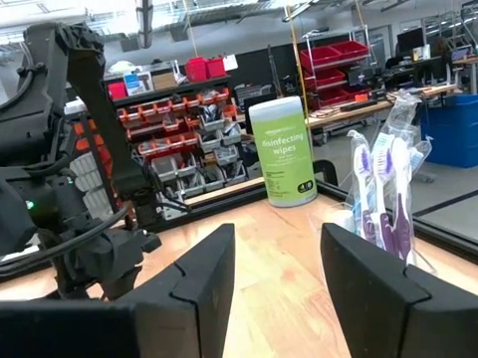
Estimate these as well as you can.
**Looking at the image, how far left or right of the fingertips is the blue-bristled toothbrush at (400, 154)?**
The left/right gap between the gripper fingers and the blue-bristled toothbrush at (400, 154) measures 4.6 inches right.

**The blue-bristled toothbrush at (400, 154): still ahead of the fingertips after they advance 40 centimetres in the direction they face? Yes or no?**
No

